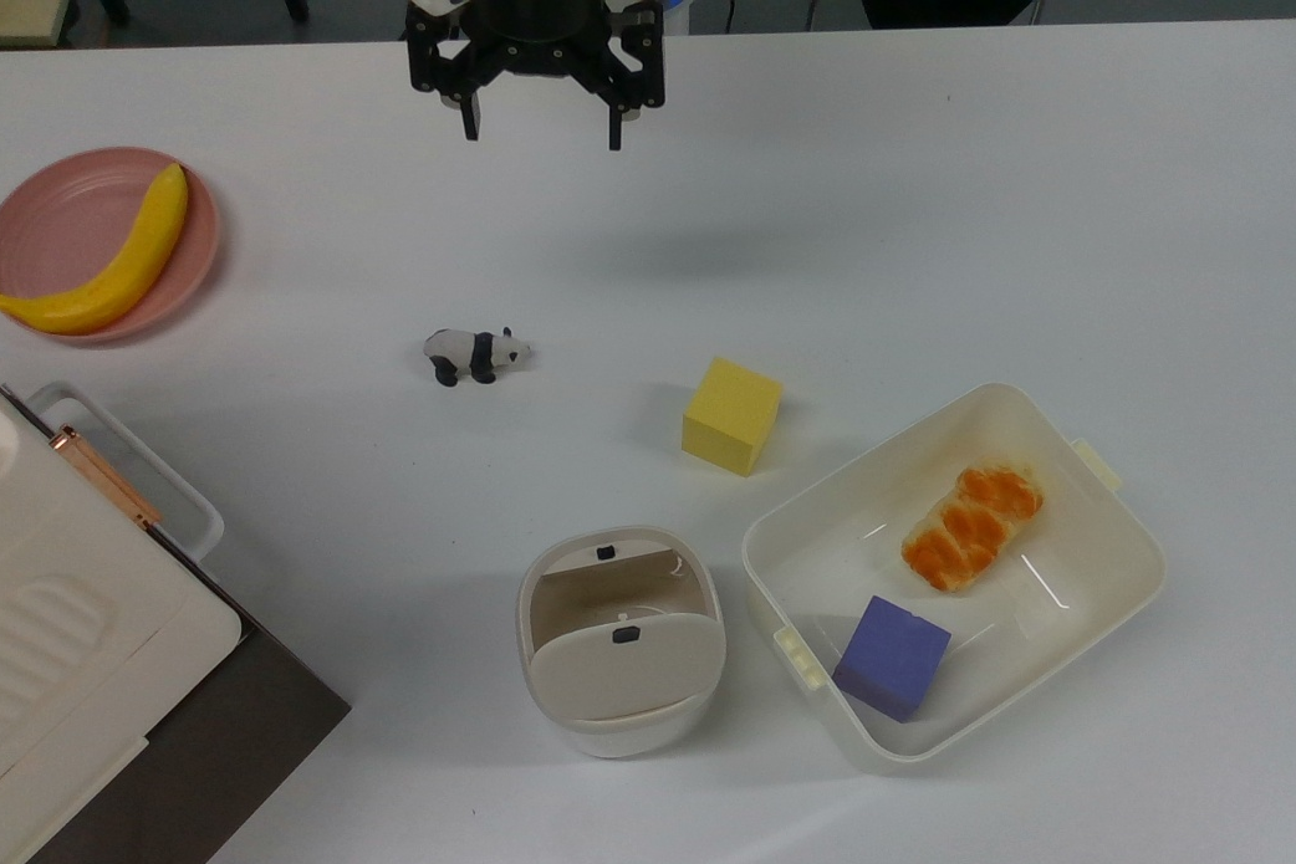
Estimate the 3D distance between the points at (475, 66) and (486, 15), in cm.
5.9
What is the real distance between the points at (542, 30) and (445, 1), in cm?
7.7
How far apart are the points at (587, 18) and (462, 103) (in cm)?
11.6
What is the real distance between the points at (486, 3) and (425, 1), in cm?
6.9
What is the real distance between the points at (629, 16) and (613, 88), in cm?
4.7
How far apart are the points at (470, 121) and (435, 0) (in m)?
0.179
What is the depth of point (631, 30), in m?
0.625
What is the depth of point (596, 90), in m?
0.652
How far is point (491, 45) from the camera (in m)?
0.628
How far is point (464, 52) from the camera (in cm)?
66.0
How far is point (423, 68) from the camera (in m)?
0.646
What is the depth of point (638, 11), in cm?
62.9
